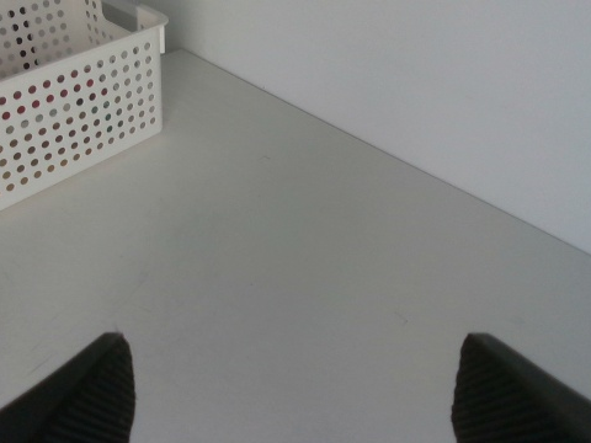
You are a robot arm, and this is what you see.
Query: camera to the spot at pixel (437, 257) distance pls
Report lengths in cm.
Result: Estimated at 58.4 cm.
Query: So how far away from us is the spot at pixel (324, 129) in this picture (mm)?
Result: It's roughly 758 mm from the lens.
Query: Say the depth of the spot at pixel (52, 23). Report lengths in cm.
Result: It's roughly 68.9 cm from the lens.
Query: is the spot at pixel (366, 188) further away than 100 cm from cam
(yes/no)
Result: No
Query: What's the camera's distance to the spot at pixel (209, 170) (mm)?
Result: Roughly 673 mm from the viewpoint.
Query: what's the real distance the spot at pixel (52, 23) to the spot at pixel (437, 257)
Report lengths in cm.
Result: About 54.5 cm, straight-line.
